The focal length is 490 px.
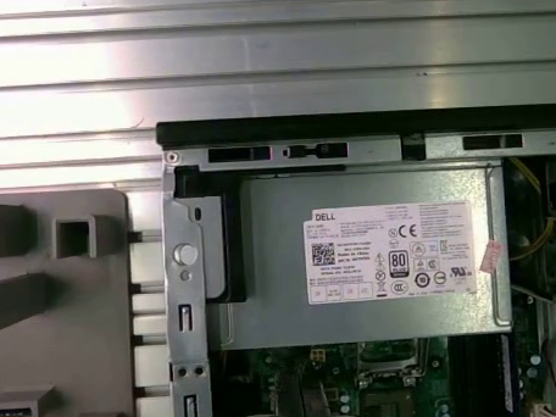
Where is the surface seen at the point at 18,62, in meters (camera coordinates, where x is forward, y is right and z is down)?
(0.372, -0.204, -0.115)

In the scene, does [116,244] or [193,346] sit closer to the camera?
[193,346]

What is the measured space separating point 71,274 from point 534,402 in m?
0.353

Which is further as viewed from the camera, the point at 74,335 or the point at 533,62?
the point at 533,62

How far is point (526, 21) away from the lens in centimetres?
38.9

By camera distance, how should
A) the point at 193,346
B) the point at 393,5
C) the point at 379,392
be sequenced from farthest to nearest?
the point at 393,5, the point at 379,392, the point at 193,346

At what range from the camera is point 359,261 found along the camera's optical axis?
220mm

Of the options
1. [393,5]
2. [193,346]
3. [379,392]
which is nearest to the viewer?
[193,346]

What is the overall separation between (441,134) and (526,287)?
8.23 inches

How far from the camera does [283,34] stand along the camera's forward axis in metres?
0.381

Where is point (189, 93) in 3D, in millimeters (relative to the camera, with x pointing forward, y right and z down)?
(377, -69, -90)

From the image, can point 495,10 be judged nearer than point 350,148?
No

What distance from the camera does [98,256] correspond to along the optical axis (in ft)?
1.200

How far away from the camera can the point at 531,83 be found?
1.274 ft

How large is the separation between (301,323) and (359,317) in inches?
1.03

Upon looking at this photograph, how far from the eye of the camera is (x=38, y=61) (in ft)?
1.223

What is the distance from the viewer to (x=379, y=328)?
8.67 inches

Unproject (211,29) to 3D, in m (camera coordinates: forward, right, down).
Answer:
(0.379, -0.053, -0.141)

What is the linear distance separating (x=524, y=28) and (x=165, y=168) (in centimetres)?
33.2

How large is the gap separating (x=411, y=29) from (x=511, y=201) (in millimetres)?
157

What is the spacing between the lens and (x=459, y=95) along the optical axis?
0.387 meters

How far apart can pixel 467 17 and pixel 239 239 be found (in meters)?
0.298

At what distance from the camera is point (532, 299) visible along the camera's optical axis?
14.16 inches
